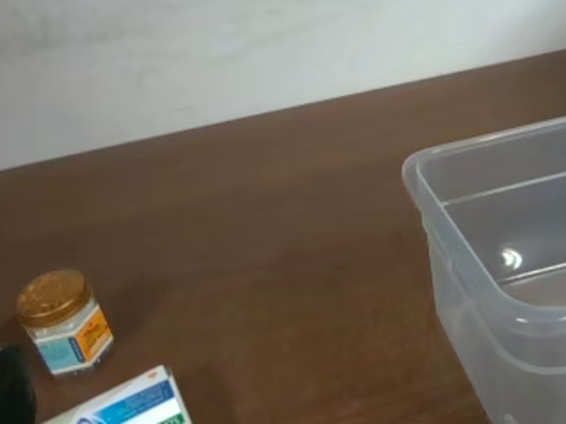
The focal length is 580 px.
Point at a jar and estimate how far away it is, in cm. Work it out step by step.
Pixel: (59, 312)
Opposite edges: (41, 277), (86, 368)
Apparent span = √((86 - 41)² + (368 - 277)²) = 102 px
Actual span ≈ 5.8 cm
Depth = focal length × actual span / apparent span = 580 × 5.8 / 102 = 33.0 cm
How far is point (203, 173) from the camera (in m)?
0.528
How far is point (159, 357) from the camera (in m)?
0.337
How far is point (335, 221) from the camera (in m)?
0.430
